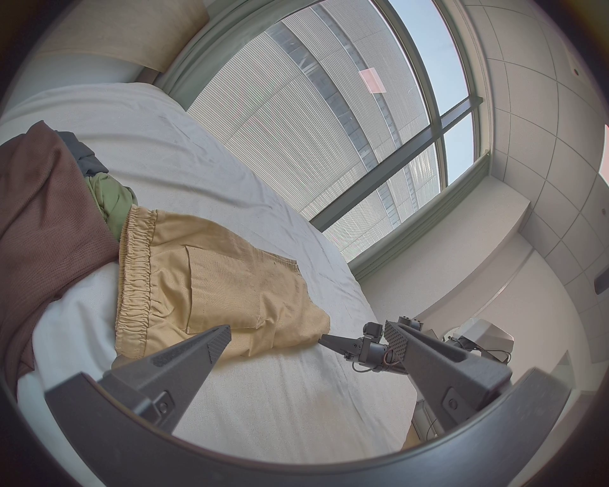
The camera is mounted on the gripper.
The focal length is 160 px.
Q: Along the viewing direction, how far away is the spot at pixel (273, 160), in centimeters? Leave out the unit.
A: 109.2
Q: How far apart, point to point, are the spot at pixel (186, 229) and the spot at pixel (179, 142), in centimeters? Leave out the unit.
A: 47.0
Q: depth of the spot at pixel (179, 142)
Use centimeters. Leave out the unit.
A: 41.4
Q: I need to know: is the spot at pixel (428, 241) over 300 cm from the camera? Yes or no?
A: no
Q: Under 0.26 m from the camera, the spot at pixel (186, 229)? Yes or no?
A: yes
